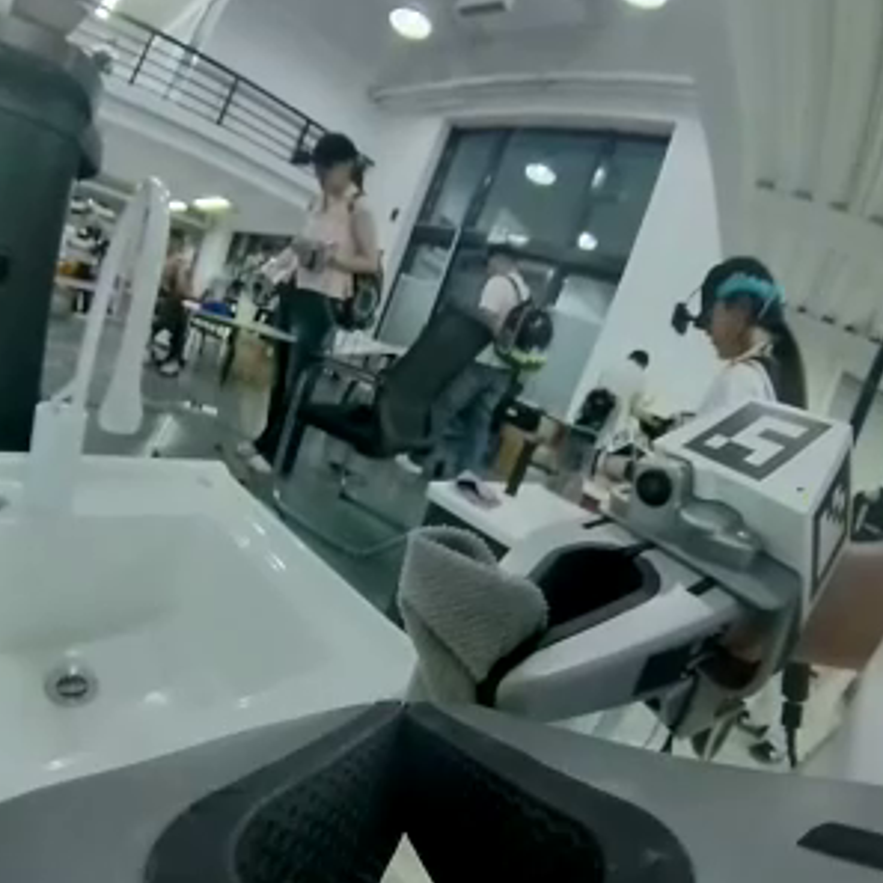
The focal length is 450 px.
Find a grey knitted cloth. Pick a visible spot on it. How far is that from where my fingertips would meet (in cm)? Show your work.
Where the fingertips would meet: pixel (423, 689), depth ≈ 11.0 cm
Grey knitted cloth: pixel (471, 610), depth ≈ 13.9 cm
Ahead = object depth - fingertip depth = 13.9 - 11.0 = 2.9 cm
Right of the fingertips ≈ 1.7 cm
Down from the fingertips ≈ -1.3 cm
Total distance = sqrt(ahead^2 + right^2 + down^2) = sqrt(2.9^2 + 1.7^2 + (-1.3)^2) = 3.6 cm
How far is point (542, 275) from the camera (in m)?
4.62
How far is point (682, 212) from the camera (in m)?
3.37
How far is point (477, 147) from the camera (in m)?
4.98
